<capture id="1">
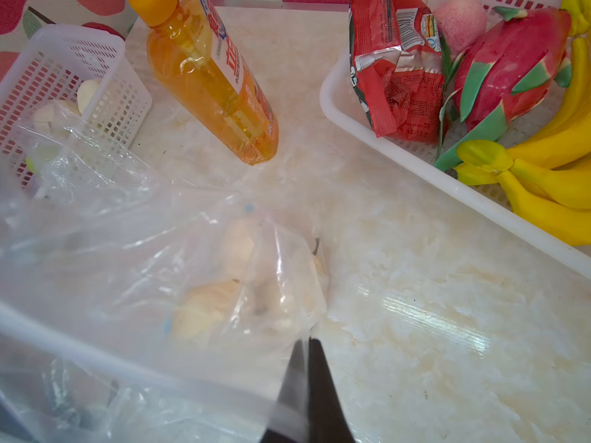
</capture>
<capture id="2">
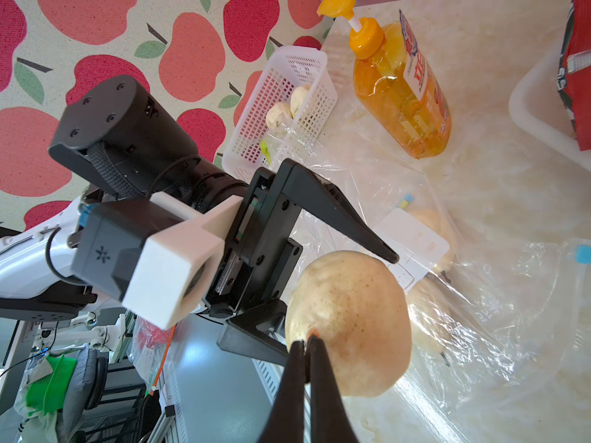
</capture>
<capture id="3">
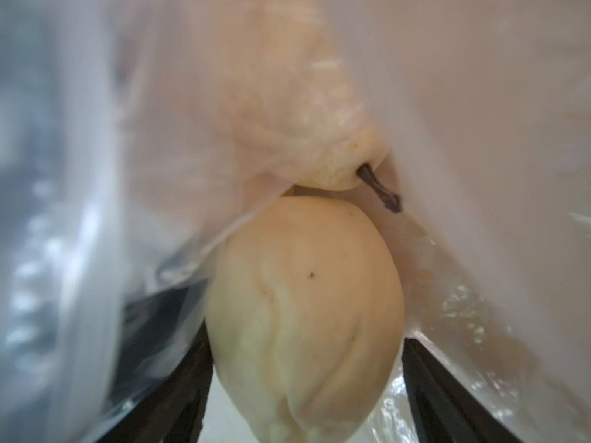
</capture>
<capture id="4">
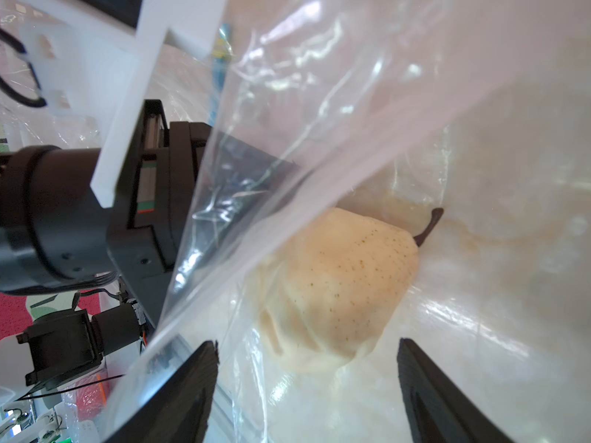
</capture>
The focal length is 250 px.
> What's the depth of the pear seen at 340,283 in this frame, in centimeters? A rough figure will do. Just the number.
10
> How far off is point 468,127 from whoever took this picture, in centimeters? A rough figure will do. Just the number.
11
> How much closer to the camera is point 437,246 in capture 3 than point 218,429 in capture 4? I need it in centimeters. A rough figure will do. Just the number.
23
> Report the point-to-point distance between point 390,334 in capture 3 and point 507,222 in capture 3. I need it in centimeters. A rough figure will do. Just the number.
5
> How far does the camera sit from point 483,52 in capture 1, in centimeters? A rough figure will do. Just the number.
25
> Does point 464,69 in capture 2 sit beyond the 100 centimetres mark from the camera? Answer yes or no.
No.
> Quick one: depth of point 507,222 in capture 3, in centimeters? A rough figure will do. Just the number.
8
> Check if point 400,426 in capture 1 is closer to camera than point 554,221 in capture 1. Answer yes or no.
No.
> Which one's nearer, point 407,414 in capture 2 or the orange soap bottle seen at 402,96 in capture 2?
orange soap bottle seen at 402,96 in capture 2
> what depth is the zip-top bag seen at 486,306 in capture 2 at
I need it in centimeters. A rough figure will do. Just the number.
31
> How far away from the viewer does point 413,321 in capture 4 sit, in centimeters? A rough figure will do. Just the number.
14
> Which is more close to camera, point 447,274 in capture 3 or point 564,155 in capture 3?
point 564,155 in capture 3
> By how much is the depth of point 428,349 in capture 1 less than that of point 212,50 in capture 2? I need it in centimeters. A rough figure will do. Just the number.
33
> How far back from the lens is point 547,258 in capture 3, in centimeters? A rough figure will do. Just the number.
8
